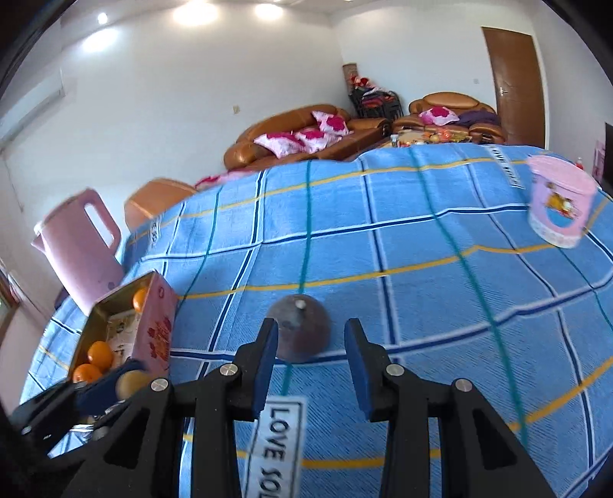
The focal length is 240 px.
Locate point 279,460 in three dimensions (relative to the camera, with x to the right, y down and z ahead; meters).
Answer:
(-0.019, 0.124, 0.109)

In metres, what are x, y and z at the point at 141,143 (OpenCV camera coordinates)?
(-1.593, -1.147, 1.590)

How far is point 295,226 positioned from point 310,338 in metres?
0.177

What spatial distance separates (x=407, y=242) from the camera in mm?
231

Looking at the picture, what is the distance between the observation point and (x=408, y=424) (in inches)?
2.01

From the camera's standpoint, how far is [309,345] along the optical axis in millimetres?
147

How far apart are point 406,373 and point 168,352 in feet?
0.732

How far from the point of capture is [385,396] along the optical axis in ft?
0.223

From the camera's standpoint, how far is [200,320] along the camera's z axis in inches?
8.90

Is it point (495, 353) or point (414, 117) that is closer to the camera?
point (495, 353)

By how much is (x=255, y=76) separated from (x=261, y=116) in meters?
0.575

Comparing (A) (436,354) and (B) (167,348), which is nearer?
(A) (436,354)

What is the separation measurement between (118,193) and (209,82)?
150.4 cm

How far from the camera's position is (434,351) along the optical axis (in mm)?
137

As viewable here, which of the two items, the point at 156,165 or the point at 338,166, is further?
the point at 156,165

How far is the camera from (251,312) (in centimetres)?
21.4

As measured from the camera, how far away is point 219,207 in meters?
0.350

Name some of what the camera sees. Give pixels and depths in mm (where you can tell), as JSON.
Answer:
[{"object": "purple fruit", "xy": [299, 330], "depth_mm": 144}, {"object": "pink jug", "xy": [81, 249]}, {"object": "yellow fruit", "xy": [130, 383], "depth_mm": 82}, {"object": "pink cartoon tub", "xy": [559, 207]}, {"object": "tin box", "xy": [153, 333], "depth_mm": 187}]
